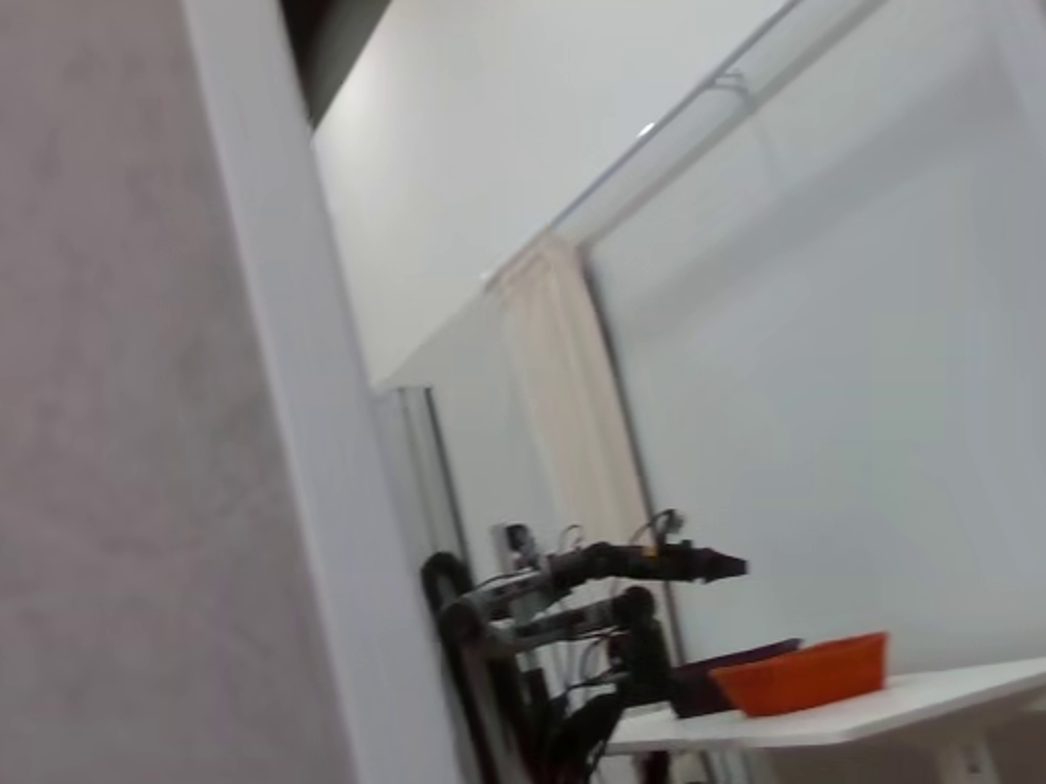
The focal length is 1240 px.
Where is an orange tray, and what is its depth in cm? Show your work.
Location: (848, 668)
Edge pixels: (728, 697), (884, 659)
Size in pixels = √((884 - 728)² + (697 - 659)²) = 161 px
Actual size ≈ 25.2 cm
Depth = focal length · actual size / size in pixels = 1240 · 25.2 / 161 = 194.1 cm
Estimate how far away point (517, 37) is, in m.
3.026
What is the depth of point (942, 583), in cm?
201.7
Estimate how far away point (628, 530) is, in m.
2.622
